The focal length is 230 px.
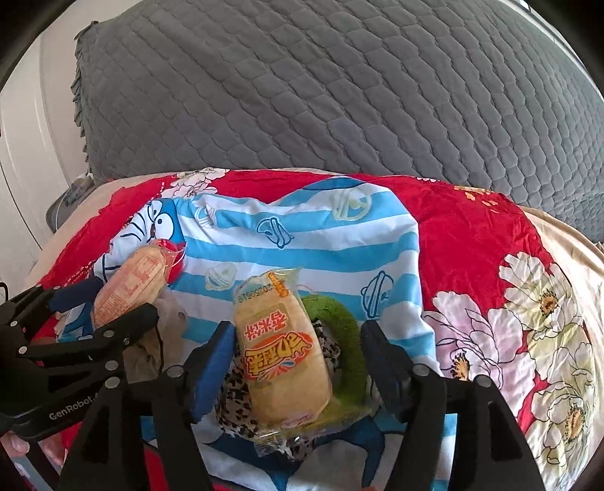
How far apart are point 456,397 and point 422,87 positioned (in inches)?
17.80

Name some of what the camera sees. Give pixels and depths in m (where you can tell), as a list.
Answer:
- green ring [340,339]
- white wall [22,158]
- red floral blanket [472,242]: 0.211 m
- yellow snack pack [283,346]: 0.102 m
- leopard-print cloth [234,392]: 0.113 m

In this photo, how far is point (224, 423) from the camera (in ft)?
0.336

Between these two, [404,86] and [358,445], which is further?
[404,86]

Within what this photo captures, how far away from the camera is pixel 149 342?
138 mm

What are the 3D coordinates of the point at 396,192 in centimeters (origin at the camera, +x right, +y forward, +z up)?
(13.1, 28.8, 9.8)

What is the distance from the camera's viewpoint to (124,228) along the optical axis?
0.714 ft

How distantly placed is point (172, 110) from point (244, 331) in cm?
50.4

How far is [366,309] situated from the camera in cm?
17.7

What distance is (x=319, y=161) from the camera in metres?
0.405

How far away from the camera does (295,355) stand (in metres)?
0.098

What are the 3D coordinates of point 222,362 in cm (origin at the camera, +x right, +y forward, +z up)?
(-3.4, 9.2, -4.3)

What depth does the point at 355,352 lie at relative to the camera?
5.56 inches

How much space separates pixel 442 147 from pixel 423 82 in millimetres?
131

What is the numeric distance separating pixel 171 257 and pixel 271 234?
9.7 cm

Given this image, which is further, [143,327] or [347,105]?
[347,105]

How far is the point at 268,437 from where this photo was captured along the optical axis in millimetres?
98

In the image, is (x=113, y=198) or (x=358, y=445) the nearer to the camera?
(x=358, y=445)
